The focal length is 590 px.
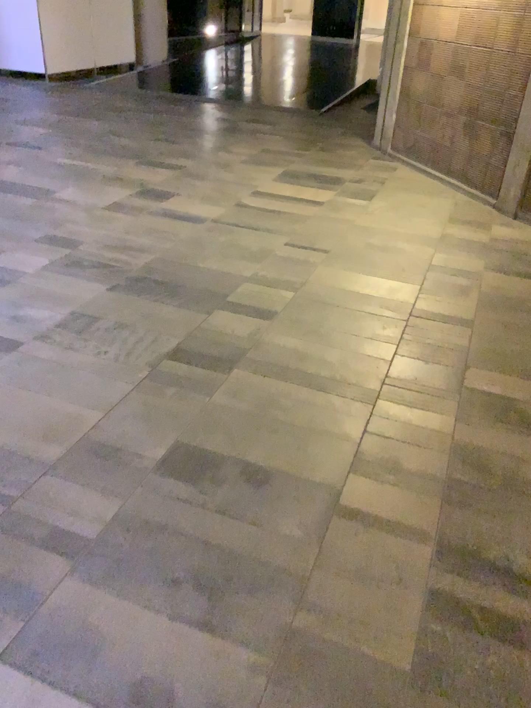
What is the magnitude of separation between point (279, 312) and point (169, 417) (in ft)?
3.18

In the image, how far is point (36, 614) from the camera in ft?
4.82

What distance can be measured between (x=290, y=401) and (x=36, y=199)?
2.89 m

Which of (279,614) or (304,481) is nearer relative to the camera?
(279,614)

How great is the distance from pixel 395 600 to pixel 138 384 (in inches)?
50.0

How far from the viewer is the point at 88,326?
272 centimetres

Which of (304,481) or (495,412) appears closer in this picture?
(304,481)

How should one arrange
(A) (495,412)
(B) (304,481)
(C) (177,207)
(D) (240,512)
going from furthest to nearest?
(C) (177,207), (A) (495,412), (B) (304,481), (D) (240,512)

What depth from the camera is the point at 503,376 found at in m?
2.51

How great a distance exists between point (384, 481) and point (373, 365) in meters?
0.72

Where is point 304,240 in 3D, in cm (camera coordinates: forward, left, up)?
(380, -26, 68)

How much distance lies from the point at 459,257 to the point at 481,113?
1611mm

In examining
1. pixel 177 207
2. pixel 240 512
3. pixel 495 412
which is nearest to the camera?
pixel 240 512

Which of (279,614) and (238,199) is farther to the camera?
(238,199)

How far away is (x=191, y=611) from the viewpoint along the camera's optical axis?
150 cm

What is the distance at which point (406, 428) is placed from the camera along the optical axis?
2197mm

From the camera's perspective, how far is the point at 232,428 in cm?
214

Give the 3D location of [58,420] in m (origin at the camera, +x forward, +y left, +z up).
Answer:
(2.12, 0.75, -0.27)

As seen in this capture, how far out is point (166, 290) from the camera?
10.1 feet

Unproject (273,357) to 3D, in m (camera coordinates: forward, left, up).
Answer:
(2.56, -0.04, -0.05)

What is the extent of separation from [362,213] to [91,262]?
2.05m

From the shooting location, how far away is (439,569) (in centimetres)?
165

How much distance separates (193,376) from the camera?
2.41 m
